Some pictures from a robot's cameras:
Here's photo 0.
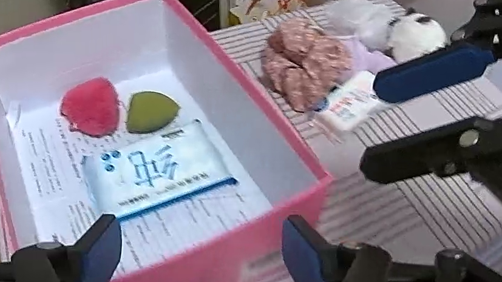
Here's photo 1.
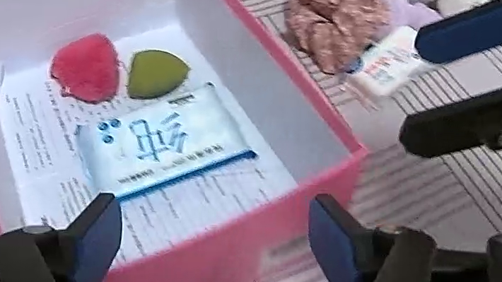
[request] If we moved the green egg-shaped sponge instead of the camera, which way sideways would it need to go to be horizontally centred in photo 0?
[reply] right
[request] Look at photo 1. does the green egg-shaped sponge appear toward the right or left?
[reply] left
